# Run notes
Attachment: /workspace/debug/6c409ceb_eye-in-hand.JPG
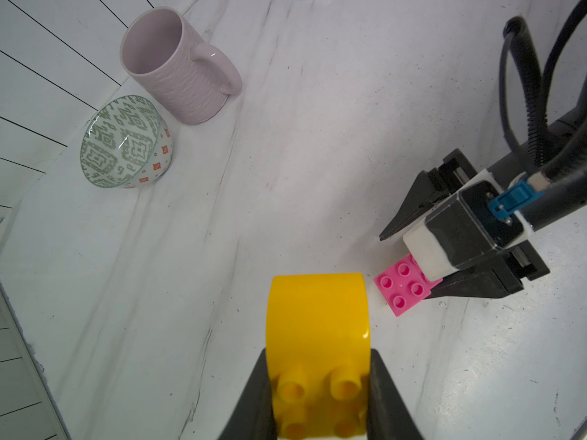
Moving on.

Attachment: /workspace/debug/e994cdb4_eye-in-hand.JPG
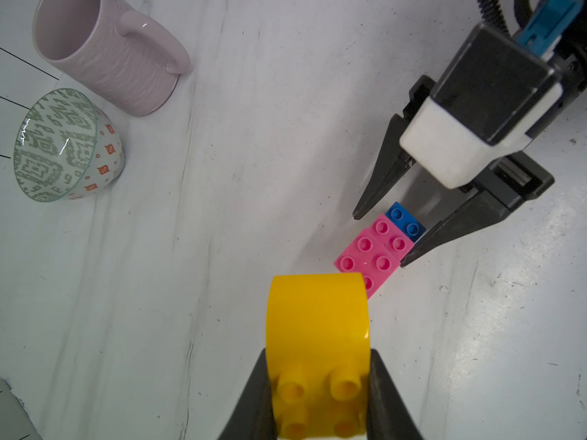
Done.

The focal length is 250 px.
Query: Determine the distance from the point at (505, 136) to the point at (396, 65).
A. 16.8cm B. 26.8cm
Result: A
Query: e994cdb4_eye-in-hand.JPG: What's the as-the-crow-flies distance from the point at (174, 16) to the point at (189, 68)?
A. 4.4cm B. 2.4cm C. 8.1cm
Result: C
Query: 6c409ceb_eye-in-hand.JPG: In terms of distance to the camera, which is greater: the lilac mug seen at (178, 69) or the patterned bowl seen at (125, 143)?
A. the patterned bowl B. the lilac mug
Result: A
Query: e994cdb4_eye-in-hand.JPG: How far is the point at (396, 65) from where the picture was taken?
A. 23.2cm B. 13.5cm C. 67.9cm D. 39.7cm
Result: A
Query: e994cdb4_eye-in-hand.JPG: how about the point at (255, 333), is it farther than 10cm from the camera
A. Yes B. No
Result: A
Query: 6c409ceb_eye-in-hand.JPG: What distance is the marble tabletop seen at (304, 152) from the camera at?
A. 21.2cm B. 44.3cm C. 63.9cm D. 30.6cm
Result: D
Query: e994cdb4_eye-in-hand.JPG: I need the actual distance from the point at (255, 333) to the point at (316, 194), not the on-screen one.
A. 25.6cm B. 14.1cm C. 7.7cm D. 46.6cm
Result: B
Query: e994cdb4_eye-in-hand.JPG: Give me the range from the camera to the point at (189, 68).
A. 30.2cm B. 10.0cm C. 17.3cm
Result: A
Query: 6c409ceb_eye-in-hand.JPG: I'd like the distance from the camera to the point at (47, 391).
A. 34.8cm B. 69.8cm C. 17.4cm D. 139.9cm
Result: A
